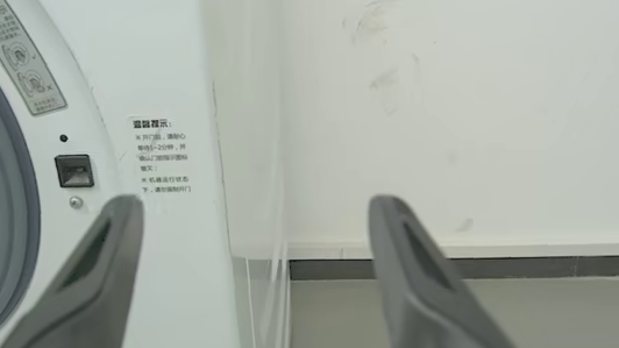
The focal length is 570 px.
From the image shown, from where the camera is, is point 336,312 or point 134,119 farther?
point 336,312

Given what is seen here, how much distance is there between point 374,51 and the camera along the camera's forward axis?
3.104 ft

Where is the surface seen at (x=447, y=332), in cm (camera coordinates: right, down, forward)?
(1.9, 2.2, 8.2)

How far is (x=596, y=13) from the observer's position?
0.92 m

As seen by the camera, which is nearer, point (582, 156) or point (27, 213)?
point (27, 213)

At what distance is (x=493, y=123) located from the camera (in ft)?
3.23

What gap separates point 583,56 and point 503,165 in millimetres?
209

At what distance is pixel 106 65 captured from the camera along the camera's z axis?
1.025ft

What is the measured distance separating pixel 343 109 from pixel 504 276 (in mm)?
434

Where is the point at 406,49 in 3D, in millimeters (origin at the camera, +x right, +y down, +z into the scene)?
(154, -200, 944)

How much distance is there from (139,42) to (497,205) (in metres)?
0.85

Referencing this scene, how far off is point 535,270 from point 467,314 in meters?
1.08

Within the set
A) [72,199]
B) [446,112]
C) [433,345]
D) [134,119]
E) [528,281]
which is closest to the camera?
[433,345]

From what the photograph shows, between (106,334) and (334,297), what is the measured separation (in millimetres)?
1002

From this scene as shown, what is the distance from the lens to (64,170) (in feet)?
1.18

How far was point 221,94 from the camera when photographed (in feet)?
1.13

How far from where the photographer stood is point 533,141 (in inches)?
39.13

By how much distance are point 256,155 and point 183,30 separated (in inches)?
8.63

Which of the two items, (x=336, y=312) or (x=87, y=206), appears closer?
(x=87, y=206)

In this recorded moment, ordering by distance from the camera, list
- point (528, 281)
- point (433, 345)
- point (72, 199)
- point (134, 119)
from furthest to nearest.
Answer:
1. point (528, 281)
2. point (72, 199)
3. point (134, 119)
4. point (433, 345)

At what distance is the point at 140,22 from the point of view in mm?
304

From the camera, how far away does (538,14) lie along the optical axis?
0.92 meters

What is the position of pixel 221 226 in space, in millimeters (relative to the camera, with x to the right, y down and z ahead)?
(-55, 33, 355)
